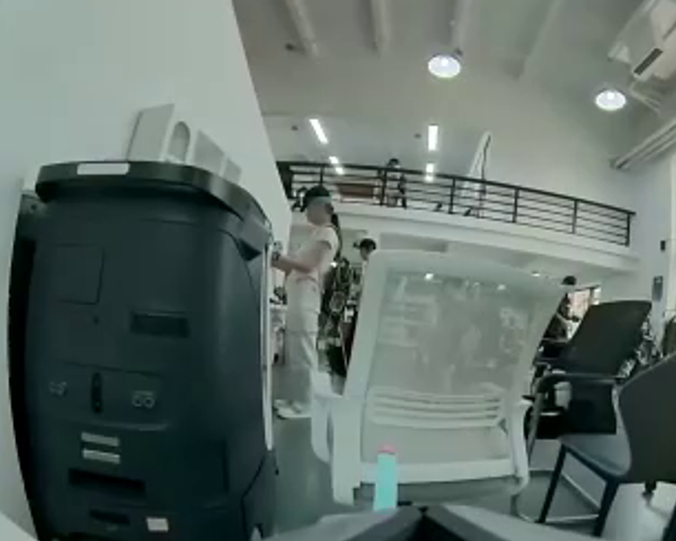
(1) Which is at a greater distance from the camera, the spray bottle at column 387, row 478 or point column 186, row 221?
Solution: point column 186, row 221
(2) quick check: point column 575, row 500 or point column 573, row 144 closer to cam?
Solution: point column 575, row 500
(3) Guess how far point column 476, row 193 is from the lens.
Solution: 528 cm
(4) Which is nearer to the camera, would you say: point column 471, row 67 or point column 301, row 442?
Solution: point column 301, row 442
(5) How far is point column 632, row 210 from where the picture was taken?
Solution: 456 cm
